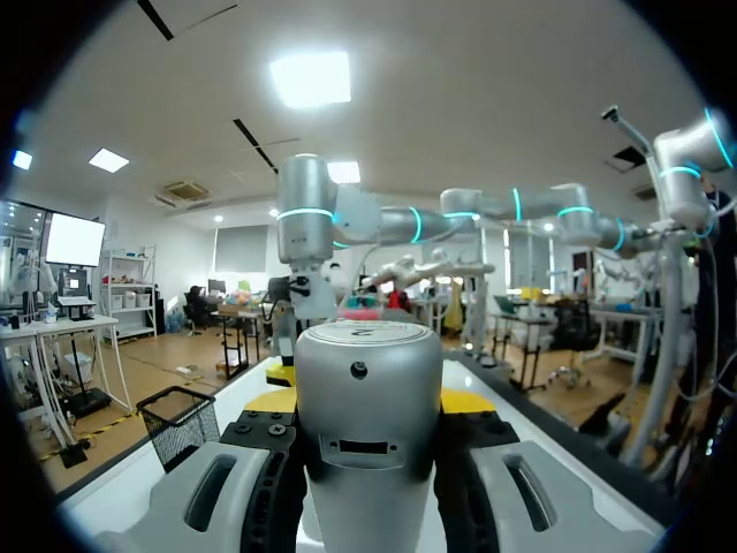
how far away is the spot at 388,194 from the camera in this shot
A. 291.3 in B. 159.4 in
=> B
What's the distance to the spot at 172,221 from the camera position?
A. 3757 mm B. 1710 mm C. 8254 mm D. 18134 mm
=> A
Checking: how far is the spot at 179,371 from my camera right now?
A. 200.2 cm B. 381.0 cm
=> A
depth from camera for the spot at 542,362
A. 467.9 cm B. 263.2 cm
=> B
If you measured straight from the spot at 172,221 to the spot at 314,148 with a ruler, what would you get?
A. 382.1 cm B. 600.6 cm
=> A
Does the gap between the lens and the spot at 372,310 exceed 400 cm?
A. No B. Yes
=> A
